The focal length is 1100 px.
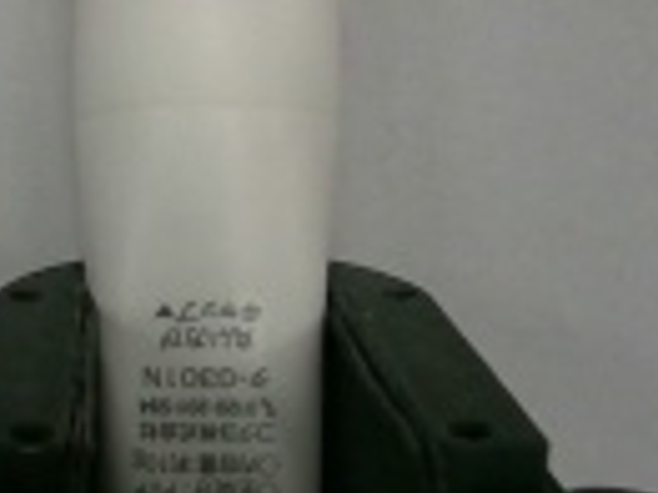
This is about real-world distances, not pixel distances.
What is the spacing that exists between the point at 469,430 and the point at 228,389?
1.8 centimetres

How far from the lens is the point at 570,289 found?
0.118 meters

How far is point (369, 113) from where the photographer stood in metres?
0.116

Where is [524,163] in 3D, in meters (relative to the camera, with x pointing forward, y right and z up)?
(0.118, 0.019, 0.008)

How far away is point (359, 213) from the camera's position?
0.115 m

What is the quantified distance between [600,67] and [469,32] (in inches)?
0.55

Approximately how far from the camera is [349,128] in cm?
11.5

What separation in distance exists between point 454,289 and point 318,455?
3.6cm

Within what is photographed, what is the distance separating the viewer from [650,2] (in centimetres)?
12.2

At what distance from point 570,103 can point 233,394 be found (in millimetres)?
56

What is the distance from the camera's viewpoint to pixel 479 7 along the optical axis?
0.389ft

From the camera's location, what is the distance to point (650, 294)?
120mm

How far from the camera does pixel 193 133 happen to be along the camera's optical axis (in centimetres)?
8.2

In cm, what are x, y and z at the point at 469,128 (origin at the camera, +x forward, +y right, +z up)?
(11.8, 1.4, 1.2)

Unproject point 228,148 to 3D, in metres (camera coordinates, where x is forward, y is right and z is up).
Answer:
(0.082, -0.008, 0.007)

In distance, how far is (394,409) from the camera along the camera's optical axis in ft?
0.249
